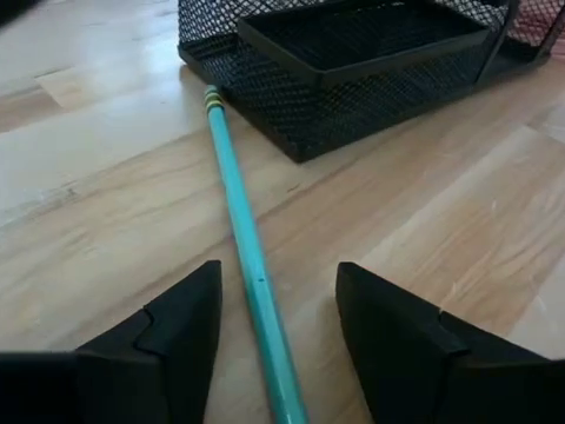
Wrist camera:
Input: Would you say the teal pencil located at column 287, row 405 is farther from the viewer than the black organizer located at column 283, row 70, or closer to the viewer?
(A) farther (B) closer
Output: (B)
Input: Toward the black organizer located at column 283, row 70, does the teal pencil located at column 287, row 405 need to move up or down in the image?
(A) down (B) up
Output: (B)
